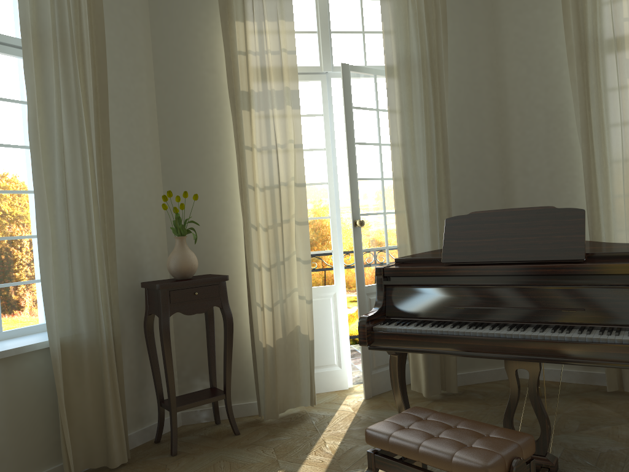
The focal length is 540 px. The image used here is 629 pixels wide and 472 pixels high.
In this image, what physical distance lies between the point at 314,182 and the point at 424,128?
1006 mm

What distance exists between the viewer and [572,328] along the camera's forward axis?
2574mm

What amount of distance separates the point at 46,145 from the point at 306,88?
219 cm

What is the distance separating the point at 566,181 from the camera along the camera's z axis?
14.3 feet

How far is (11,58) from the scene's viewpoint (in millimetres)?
3474

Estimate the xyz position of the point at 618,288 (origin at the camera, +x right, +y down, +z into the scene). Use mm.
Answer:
(1395, 241, 2502)

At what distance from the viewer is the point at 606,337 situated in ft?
7.76

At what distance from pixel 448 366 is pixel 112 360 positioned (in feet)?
8.23

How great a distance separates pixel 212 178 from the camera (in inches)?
163

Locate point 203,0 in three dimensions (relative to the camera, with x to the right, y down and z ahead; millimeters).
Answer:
(-841, -1771, 4107)

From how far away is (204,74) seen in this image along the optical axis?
411cm

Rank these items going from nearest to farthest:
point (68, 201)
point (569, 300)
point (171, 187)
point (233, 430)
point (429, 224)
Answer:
point (569, 300)
point (68, 201)
point (233, 430)
point (171, 187)
point (429, 224)

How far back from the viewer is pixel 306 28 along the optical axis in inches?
181

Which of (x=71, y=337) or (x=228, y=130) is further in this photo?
(x=228, y=130)

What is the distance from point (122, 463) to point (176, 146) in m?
2.20

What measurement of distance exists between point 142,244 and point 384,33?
2431 mm

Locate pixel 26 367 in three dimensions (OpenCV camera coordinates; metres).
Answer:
(-1.66, 0.76, 3.14)

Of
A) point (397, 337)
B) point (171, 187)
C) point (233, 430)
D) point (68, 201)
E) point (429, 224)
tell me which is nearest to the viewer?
point (397, 337)

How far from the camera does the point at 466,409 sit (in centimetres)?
398

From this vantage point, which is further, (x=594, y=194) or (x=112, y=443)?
(x=594, y=194)

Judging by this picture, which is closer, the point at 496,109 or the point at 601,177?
the point at 601,177

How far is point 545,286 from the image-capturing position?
2669 mm

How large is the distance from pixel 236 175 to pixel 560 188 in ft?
8.50
